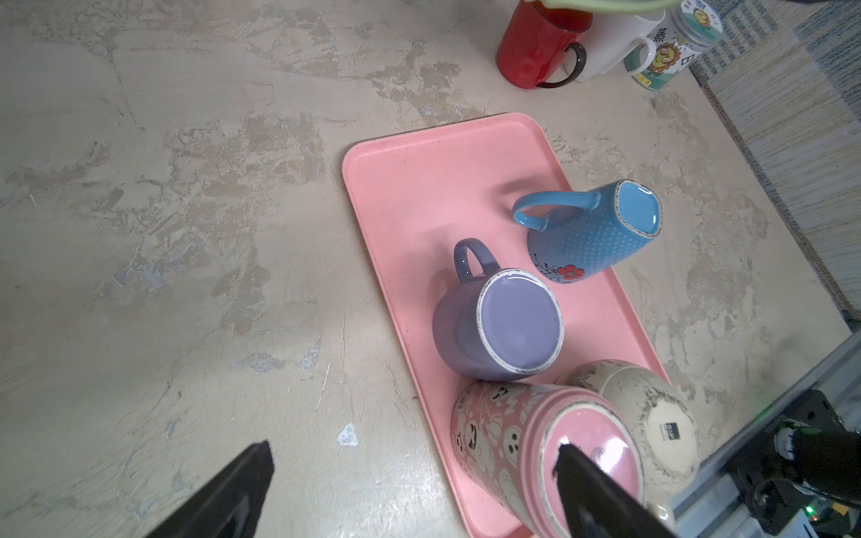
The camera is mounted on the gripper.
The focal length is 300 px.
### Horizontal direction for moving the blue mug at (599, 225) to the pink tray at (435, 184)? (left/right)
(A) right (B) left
B

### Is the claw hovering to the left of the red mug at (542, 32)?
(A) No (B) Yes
B

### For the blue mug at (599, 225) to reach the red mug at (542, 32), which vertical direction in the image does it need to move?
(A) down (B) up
B

